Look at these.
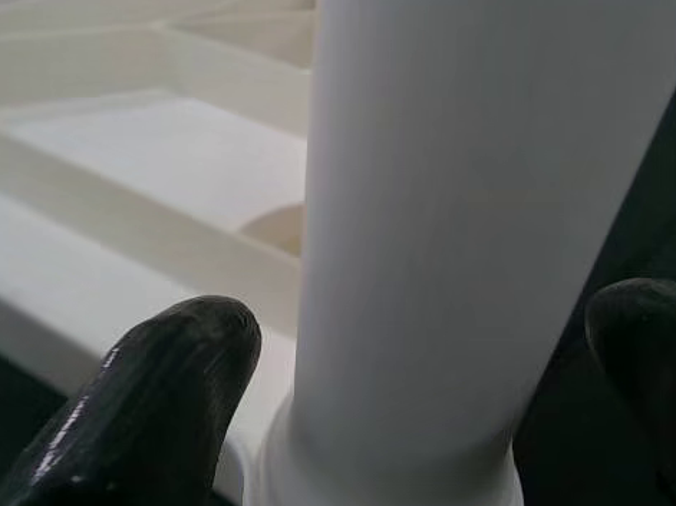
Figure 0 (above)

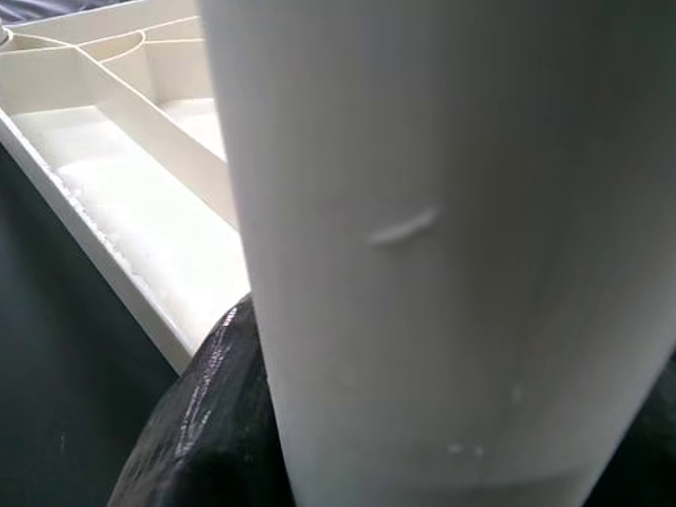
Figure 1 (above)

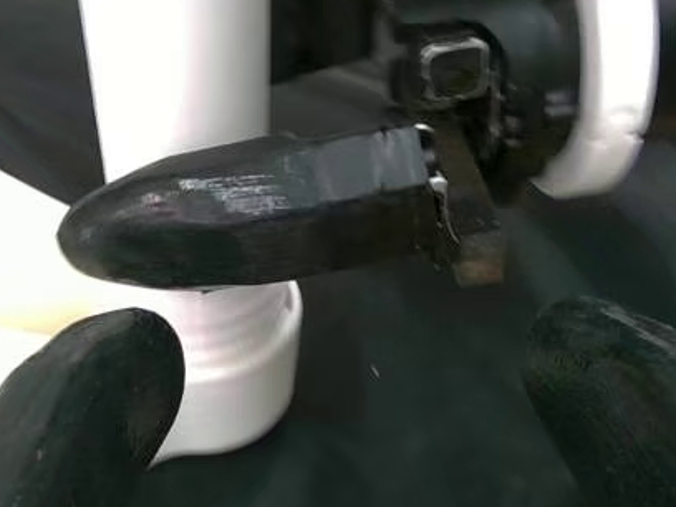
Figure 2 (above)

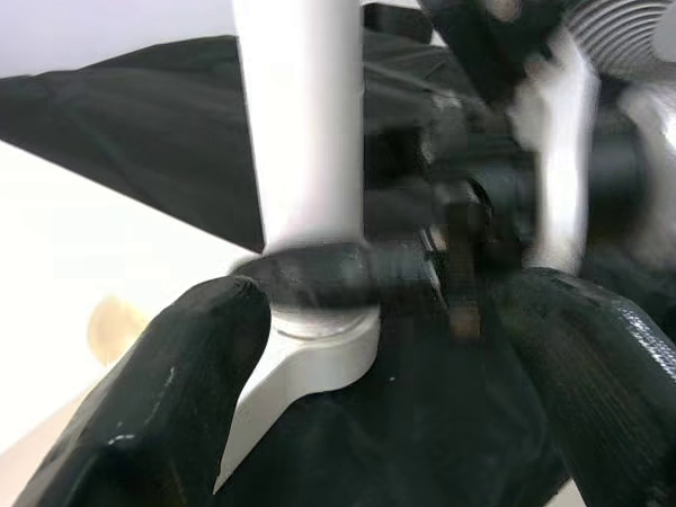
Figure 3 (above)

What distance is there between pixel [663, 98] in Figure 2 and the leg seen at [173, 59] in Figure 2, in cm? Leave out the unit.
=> 9.5
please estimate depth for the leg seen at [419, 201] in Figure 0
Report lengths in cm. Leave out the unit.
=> 5.8
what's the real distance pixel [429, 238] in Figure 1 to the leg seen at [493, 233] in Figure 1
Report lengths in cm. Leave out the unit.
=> 0.6
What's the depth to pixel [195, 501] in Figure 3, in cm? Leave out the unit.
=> 6.4
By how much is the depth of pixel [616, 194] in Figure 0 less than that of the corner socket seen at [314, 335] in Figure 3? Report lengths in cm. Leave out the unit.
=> 13.3
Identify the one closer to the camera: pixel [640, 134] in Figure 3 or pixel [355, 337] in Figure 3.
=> pixel [640, 134] in Figure 3
